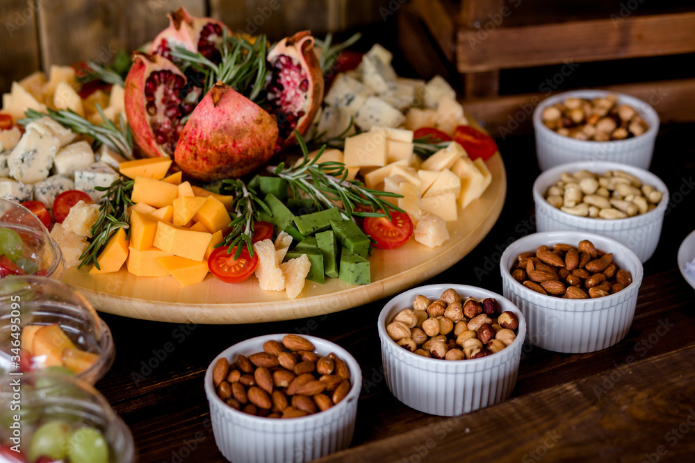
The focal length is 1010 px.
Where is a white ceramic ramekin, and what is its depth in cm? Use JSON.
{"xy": [443, 373], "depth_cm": 63.1}
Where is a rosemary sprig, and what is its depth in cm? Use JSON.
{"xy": [90, 128], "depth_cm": 81.5}
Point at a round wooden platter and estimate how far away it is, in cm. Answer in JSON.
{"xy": [313, 294], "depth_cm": 69.3}
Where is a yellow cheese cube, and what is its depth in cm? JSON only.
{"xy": [181, 241], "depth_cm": 69.1}
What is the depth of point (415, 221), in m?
0.748
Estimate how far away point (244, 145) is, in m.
0.751
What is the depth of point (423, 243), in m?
0.740
